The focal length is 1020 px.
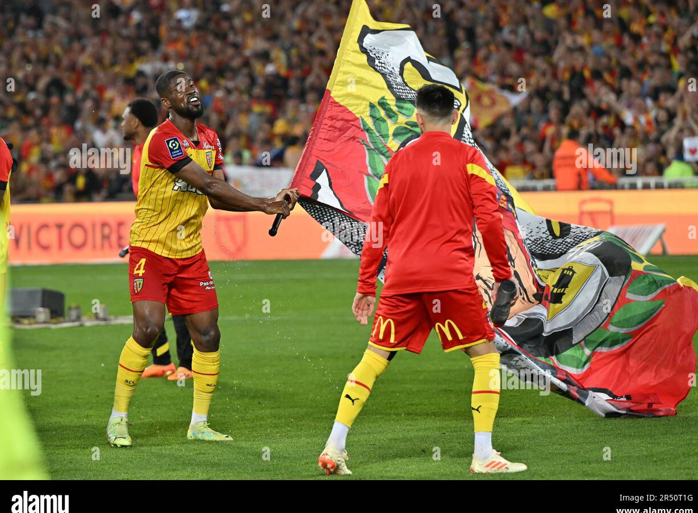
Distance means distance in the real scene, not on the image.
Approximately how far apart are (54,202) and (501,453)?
15696 millimetres

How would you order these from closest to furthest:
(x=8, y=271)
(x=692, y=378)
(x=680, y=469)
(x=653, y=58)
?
1. (x=8, y=271)
2. (x=680, y=469)
3. (x=692, y=378)
4. (x=653, y=58)

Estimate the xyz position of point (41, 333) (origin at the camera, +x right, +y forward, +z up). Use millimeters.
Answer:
(-3551, 11798, -894)

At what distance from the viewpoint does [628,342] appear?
699cm

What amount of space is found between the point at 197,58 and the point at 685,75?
1156 centimetres

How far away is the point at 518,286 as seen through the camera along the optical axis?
23.2ft

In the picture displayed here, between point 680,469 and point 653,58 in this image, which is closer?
point 680,469

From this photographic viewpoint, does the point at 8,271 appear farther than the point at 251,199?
No

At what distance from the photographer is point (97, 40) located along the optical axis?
84.8 feet

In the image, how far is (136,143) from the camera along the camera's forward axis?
330 inches

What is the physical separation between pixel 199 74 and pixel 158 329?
19.1 m

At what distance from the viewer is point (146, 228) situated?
6219 mm

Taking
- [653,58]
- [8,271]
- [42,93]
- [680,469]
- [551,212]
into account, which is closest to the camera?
[8,271]

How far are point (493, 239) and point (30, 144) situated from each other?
19.6 metres

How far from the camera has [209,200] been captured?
20.8ft

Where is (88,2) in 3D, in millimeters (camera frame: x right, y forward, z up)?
(-6942, 27259, 6768)

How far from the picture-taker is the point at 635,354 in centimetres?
694

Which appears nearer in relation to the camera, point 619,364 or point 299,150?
point 619,364

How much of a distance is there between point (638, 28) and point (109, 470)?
18.7 metres

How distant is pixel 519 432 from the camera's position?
20.7 ft

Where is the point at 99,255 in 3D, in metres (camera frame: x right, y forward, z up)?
(-4.43, 18.12, 0.03)

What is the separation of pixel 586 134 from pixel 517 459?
1429 cm

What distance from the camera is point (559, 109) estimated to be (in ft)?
64.0
